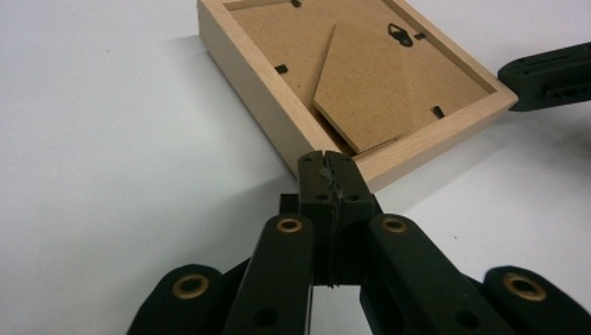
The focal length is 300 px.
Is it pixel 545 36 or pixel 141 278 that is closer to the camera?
pixel 141 278

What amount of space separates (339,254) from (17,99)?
151mm

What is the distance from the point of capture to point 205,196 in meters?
0.124

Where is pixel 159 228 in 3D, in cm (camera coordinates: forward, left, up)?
(11.3, 5.1, -2.3)

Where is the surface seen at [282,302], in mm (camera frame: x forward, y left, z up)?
(50, 2, -22)

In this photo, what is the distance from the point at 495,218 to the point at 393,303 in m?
0.116

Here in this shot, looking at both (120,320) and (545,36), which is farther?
(545,36)

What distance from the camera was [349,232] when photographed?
0.242 feet

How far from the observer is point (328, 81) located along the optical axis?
0.127 m

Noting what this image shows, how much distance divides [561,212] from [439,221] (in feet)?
0.249

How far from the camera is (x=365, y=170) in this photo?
0.098 meters

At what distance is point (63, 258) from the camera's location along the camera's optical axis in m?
0.101

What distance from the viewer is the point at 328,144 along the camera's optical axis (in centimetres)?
9.9

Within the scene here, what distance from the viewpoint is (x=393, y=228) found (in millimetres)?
70

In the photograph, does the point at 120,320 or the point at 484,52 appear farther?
the point at 484,52

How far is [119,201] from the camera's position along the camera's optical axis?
0.378ft

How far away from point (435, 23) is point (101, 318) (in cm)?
28.0

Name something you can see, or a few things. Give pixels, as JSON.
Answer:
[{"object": "little hanger", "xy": [400, 31]}]
